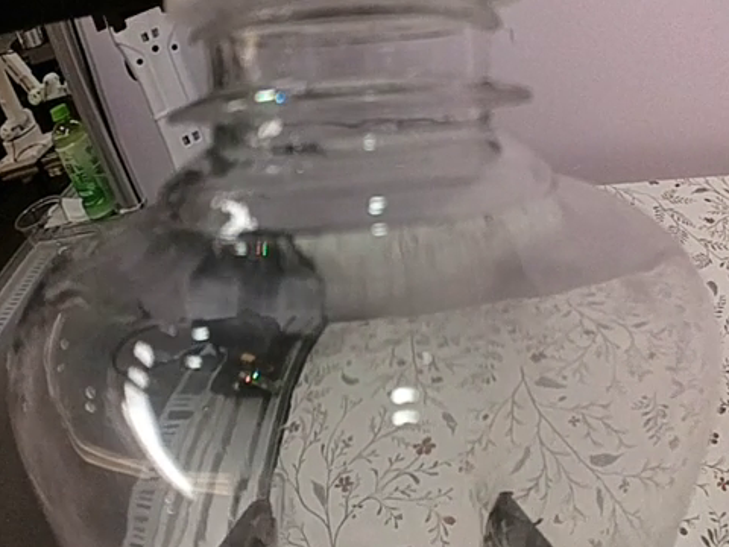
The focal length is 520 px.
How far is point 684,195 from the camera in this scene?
0.603m

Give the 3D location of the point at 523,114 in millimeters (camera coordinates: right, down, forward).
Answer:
(211, -210, 646)

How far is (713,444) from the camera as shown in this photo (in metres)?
0.350

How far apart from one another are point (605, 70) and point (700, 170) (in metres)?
0.248

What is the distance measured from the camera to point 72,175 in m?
0.777

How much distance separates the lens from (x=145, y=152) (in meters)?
0.710

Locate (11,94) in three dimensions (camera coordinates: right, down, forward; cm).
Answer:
(-87.6, -42.8, 102.1)

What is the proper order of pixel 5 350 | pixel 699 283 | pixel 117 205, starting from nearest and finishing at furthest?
pixel 699 283 < pixel 5 350 < pixel 117 205

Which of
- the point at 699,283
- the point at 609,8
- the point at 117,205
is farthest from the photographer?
the point at 117,205

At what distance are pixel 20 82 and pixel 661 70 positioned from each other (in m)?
1.314

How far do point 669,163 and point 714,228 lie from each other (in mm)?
172

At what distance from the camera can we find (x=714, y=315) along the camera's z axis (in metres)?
0.445

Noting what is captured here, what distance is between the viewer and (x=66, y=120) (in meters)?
0.741

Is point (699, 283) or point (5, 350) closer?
point (699, 283)

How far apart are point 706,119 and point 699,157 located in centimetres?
6.5

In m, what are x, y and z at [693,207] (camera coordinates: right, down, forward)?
(0.428, -0.082, 0.578)

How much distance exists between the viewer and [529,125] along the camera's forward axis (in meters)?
0.655

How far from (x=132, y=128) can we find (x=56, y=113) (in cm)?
18.2

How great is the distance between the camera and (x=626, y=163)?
2.237 feet

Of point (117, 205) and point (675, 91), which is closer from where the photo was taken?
point (675, 91)

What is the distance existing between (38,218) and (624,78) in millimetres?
957

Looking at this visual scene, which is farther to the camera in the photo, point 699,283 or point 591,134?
point 591,134

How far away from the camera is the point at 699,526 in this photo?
30.4 centimetres
